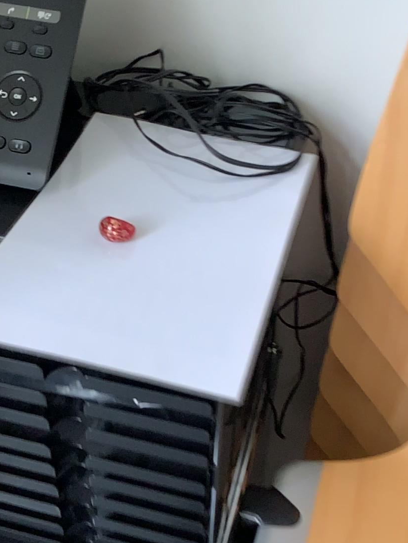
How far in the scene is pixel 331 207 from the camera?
84 cm

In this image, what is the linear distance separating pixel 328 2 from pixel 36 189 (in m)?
0.31

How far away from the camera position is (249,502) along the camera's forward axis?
0.71 m

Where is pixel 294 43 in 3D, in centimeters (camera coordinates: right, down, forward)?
(9, -22, 75)

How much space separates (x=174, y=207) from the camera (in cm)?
65

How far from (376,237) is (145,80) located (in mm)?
263

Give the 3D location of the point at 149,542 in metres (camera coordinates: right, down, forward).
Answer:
(-0.05, 0.25, 0.74)

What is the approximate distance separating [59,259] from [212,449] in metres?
0.47

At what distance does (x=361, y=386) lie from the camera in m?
0.84

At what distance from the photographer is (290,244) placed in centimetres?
85

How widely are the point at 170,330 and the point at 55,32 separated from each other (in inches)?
11.1

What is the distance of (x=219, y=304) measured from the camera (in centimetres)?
56

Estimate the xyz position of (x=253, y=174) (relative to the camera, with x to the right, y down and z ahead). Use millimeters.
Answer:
(43, -85, 685)

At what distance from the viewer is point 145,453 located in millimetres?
633

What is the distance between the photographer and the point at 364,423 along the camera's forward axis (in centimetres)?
89

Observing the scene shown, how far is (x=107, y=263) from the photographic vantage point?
1.94ft

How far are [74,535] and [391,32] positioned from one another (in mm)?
546
